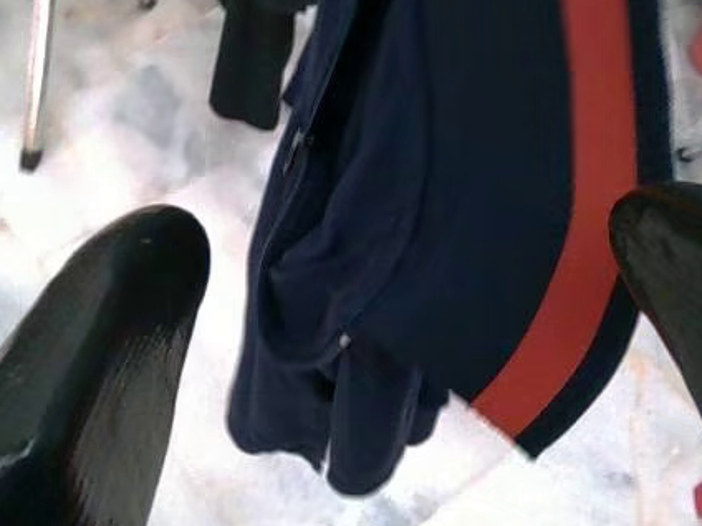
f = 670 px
Is the distance from the camera to the spot at pixel column 110, row 270 smaller than the distance from the camera to the spot at pixel column 113, row 182? Yes or no?
yes
Is the spot at pixel column 10, row 401 located more distant from the camera compared to the spot at pixel column 120, row 93? Yes or no?
no
depth from camera for the spot at pixel column 25, row 204
94.6 cm
Camera distance of the spot at pixel column 33, row 85?
93.7 cm
the spot at pixel column 35, row 35 further than 200 cm from cam
Yes or no?
no
